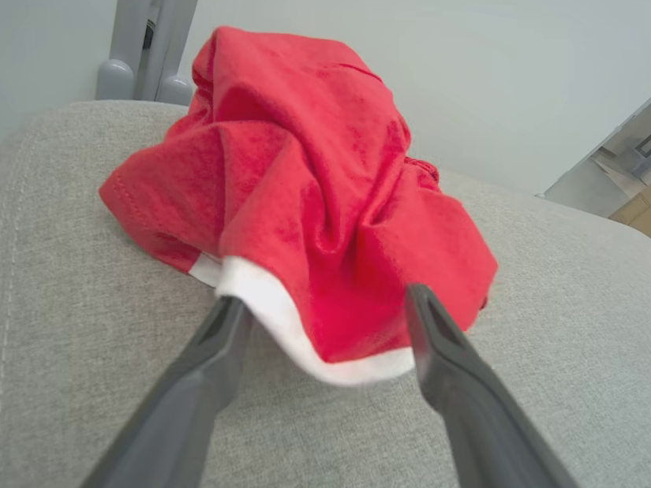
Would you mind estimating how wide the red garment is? 14.3 centimetres
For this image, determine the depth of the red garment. 11.4 centimetres
